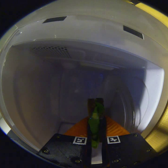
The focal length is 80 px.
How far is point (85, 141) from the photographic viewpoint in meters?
0.059

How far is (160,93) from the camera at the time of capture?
7.3cm

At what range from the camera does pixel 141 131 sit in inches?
3.42

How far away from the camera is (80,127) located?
0.096 meters

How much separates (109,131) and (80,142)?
45 millimetres

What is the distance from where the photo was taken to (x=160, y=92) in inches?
2.90

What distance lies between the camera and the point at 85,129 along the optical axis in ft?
0.293

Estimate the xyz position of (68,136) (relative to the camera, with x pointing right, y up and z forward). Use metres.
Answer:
(-0.021, -0.069, 0.068)

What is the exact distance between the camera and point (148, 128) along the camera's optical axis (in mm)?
82

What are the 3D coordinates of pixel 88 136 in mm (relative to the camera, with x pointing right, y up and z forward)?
(2, -71, 70)

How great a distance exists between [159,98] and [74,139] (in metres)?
0.139

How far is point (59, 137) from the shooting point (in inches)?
2.49

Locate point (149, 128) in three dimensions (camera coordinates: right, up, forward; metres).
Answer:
(0.125, -0.104, 0.082)

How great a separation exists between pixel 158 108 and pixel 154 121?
36 mm

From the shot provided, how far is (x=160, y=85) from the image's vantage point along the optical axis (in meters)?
0.075
